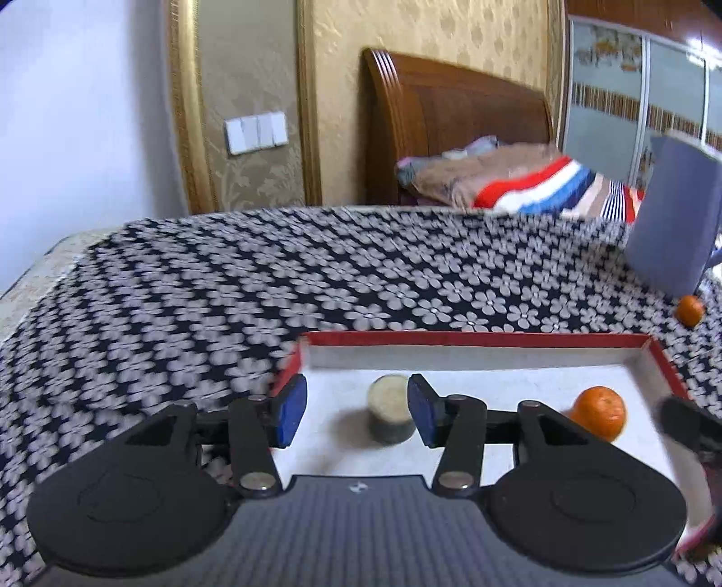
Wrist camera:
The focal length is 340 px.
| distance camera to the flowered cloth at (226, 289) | 14 inches |
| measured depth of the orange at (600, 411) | 7 inches |
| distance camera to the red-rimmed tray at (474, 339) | 9 inches |
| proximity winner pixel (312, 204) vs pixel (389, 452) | pixel (389, 452) |
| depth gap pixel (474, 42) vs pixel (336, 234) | 31 inches |
